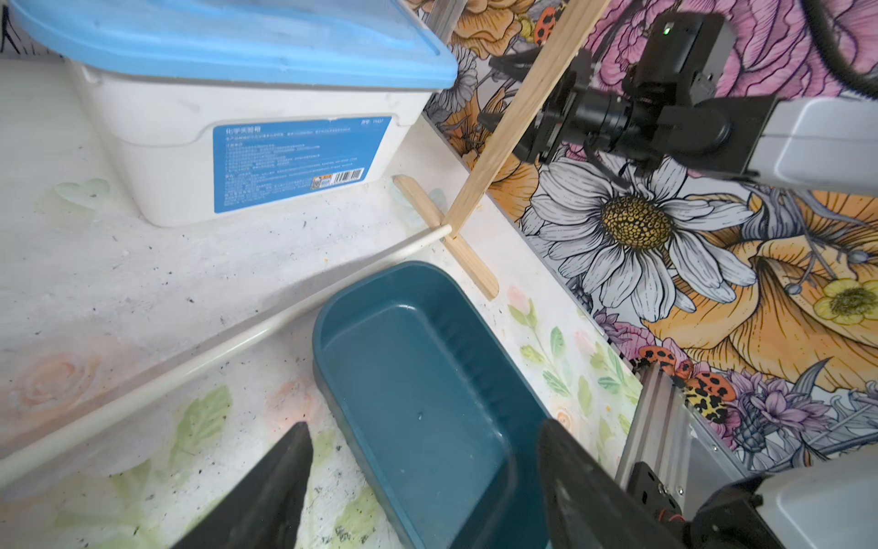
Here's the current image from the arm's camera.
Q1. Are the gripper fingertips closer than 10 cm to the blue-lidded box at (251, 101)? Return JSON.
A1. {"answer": false}

